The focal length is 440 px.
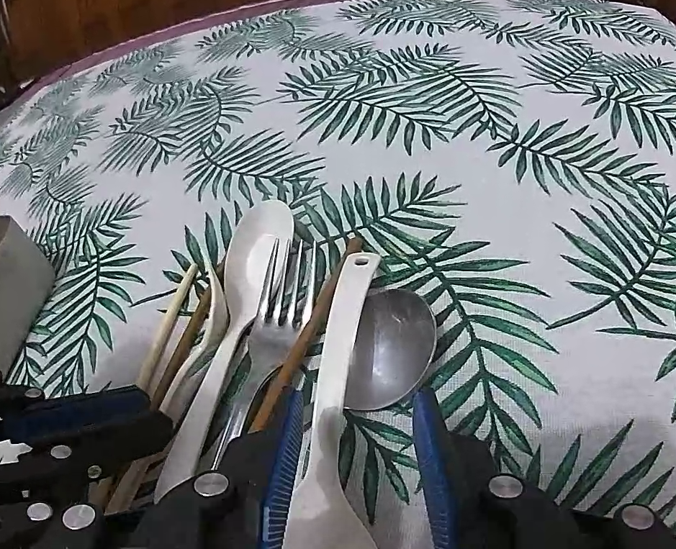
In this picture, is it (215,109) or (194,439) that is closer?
(194,439)

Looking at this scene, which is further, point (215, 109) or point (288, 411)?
point (215, 109)

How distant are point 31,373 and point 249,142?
218 millimetres

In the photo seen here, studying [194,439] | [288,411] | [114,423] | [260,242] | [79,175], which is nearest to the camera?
[288,411]

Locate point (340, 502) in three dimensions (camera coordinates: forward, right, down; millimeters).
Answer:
(135, 0, 76)

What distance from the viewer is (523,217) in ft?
0.684

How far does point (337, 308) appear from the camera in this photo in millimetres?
181

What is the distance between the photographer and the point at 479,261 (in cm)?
19.7

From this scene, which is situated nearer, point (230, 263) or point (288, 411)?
point (288, 411)

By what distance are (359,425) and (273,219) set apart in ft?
0.362

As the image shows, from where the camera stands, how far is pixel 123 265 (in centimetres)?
25.6

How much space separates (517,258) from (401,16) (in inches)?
15.03

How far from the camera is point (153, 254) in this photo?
0.838 feet

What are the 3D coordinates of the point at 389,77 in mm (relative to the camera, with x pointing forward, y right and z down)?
(335, 41, -161)

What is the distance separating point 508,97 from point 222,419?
27.6 centimetres

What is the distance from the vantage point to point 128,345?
0.212 metres

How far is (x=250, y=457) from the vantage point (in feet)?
0.294

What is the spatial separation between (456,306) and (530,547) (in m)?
0.131

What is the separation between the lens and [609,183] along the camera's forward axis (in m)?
0.211

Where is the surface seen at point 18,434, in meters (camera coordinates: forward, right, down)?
(0.114, -0.108, 0.052)

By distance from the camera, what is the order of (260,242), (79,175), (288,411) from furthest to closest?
(79,175), (260,242), (288,411)

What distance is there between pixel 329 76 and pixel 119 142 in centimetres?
21.1

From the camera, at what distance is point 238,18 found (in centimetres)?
102.1
